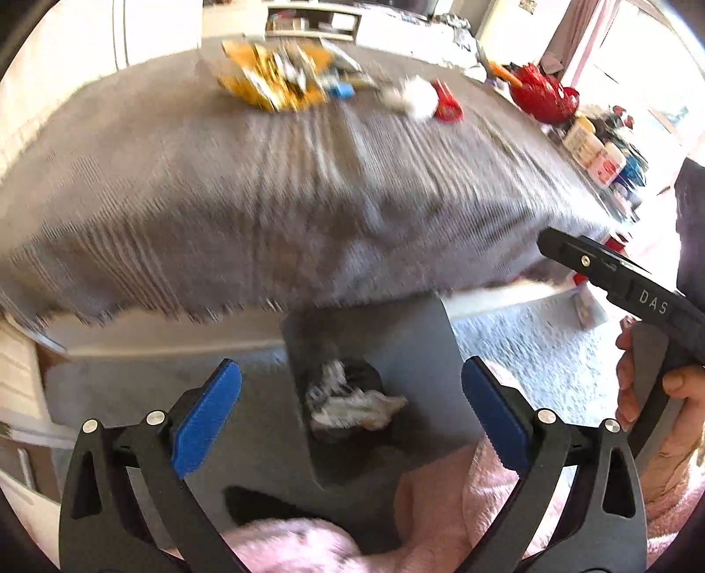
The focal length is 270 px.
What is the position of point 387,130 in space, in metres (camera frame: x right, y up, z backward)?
(0.031, 0.135, -0.210)

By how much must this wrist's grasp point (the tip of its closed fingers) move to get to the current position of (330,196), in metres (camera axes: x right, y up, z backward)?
(-0.013, 0.088, -0.028)

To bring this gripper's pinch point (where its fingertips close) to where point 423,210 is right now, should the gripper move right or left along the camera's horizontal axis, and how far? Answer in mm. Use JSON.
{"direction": "right", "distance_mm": 50}

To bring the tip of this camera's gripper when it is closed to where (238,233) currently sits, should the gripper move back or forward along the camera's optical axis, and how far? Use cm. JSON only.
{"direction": "forward", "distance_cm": 3.0}

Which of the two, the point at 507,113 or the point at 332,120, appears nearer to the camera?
the point at 332,120

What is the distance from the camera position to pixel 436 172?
7.54 inches

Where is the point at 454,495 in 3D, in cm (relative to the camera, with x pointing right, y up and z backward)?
(13.3, -27.7, -25.7)

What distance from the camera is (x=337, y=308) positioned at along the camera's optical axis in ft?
0.960

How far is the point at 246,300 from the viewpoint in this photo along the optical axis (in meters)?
0.239

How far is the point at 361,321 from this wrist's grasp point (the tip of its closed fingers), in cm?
16.1

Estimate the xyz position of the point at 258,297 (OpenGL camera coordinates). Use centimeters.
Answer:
(-8.7, -1.2, -23.8)

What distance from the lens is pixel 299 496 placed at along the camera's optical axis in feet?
1.152

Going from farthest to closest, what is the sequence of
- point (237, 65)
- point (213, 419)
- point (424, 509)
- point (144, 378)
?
point (144, 378) → point (424, 509) → point (237, 65) → point (213, 419)

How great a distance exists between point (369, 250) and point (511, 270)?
248mm

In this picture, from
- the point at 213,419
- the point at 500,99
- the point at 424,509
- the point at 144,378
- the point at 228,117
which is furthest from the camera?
the point at 500,99

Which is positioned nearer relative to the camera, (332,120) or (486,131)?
(332,120)

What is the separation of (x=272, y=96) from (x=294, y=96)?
0.020 meters

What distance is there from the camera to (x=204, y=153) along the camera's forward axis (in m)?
0.152

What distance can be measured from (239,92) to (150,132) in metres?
0.088

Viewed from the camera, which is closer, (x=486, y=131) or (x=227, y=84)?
(x=227, y=84)

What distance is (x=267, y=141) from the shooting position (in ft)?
0.555

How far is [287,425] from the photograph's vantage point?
414 millimetres

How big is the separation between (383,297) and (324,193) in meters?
0.170

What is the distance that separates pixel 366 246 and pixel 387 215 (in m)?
0.035

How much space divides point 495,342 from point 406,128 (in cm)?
55.7

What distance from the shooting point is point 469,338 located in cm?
58.0

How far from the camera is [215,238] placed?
157 mm
